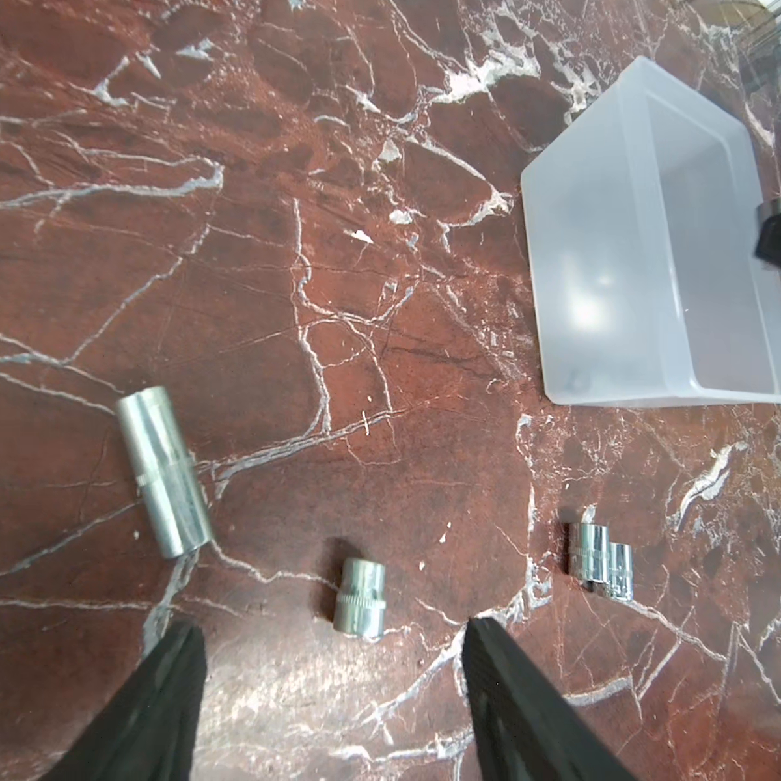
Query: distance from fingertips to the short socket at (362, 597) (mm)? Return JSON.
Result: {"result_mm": 63}
